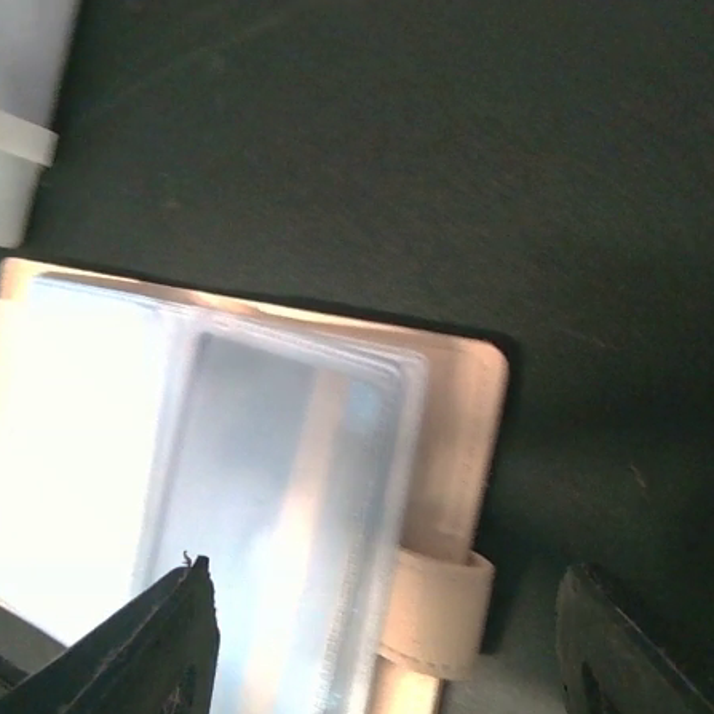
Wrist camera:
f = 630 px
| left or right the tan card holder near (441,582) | right |
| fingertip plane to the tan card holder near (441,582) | 1.7 centimeters |
